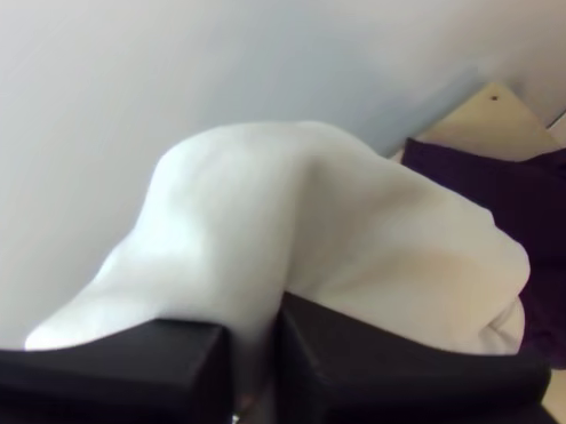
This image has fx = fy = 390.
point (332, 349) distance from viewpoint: 5.8 cm
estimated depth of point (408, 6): 38.4 cm
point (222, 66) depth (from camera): 37.5 cm
